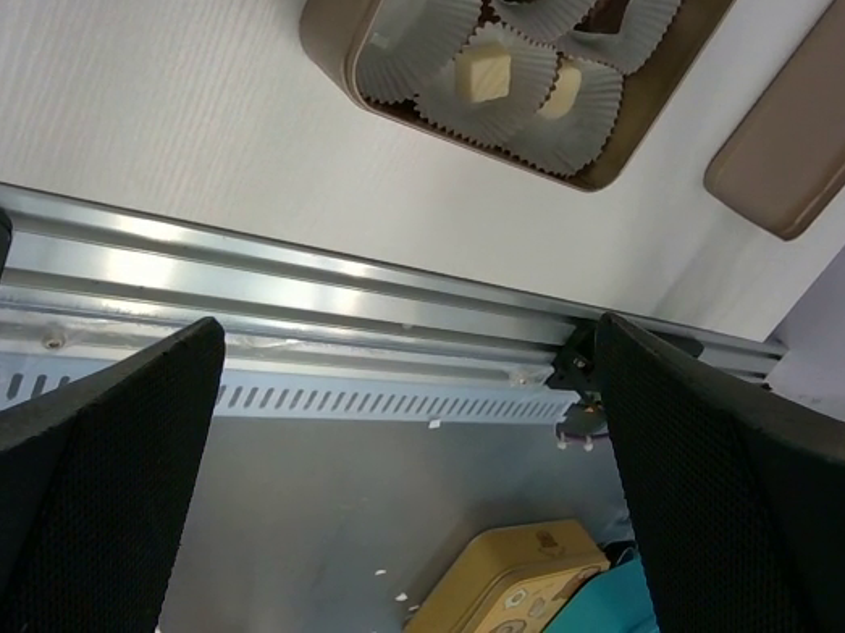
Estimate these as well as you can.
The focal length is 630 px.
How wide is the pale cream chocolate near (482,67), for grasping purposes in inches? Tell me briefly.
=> Approximately 1.1 inches.
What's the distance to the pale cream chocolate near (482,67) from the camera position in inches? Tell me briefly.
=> Around 12.6 inches.
